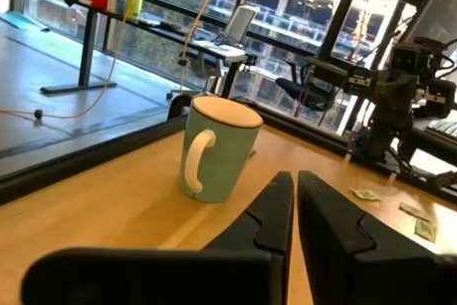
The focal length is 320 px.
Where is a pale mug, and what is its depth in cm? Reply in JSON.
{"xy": [218, 149], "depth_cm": 38.7}
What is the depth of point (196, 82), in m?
3.49
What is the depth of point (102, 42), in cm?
383.7
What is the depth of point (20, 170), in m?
0.34
